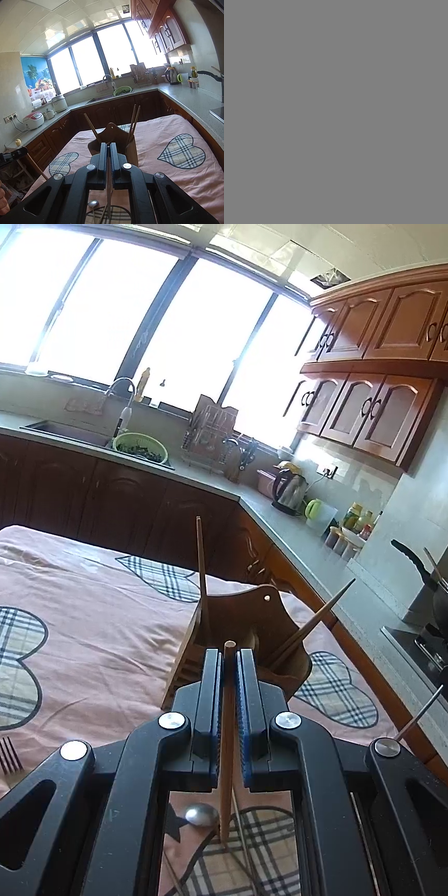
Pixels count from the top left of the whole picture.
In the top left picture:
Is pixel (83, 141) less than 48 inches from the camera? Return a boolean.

true

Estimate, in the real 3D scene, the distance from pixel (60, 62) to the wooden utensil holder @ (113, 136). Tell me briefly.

Somewhere around 103.6 inches.

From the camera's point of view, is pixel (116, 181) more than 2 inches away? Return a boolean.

true

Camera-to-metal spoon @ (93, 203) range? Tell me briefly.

About 9.3 inches.

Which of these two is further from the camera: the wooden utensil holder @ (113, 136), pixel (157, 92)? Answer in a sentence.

That would be pixel (157, 92).

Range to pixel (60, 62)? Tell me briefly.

Approximately 87.4 inches.

